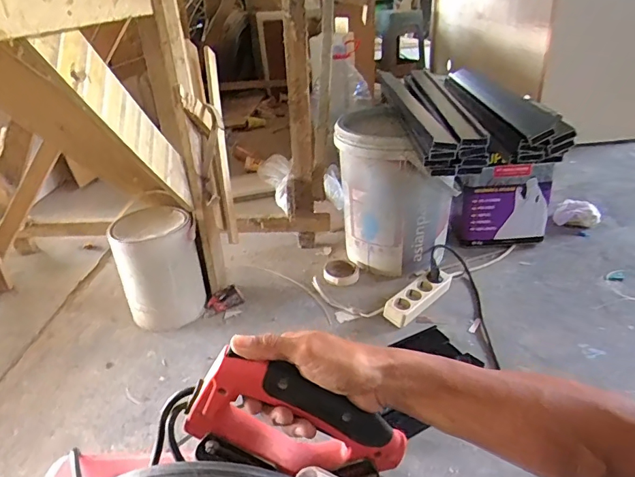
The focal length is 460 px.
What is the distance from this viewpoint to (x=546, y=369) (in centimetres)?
89.0

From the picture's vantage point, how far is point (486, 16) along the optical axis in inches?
76.19

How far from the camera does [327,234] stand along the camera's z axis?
131.3 centimetres

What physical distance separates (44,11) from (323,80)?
0.93 meters

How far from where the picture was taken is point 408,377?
38.9 cm

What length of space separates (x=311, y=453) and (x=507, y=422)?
0.18 m

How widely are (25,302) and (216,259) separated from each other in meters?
0.50

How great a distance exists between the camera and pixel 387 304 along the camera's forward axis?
101.9 centimetres

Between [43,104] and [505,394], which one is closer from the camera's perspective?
[505,394]

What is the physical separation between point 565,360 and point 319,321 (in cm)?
50.0

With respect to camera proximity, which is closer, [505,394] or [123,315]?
[505,394]

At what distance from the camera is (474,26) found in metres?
2.09

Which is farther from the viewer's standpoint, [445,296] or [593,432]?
[445,296]

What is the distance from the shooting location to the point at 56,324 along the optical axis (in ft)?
3.50

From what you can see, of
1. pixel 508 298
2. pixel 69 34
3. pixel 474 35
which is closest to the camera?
pixel 69 34

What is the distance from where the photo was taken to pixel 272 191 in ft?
5.28

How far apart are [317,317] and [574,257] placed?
0.68 meters

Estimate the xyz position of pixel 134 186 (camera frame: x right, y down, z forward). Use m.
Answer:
(-0.417, -0.119, 1.051)

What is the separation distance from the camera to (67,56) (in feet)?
1.92

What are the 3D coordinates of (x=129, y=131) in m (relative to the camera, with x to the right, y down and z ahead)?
(-0.301, -0.171, 0.740)

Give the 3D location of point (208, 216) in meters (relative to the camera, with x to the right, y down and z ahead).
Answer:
(-0.237, -0.048, 0.999)

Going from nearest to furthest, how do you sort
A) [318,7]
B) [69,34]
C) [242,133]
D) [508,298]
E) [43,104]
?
[69,34], [43,104], [508,298], [318,7], [242,133]

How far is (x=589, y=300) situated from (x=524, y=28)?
1.14 metres
